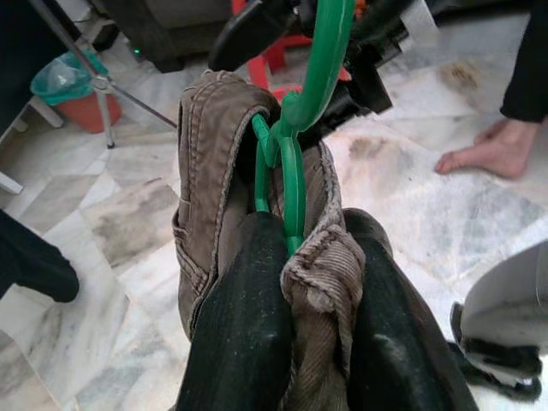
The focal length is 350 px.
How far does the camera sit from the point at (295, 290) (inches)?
2.3 inches
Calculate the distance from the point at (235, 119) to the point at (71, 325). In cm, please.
111.8 centimeters
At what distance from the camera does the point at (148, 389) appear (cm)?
83.8 centimeters
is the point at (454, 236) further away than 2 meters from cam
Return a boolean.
false
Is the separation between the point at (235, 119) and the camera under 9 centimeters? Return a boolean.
false
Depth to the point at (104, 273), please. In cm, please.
106.6 centimeters
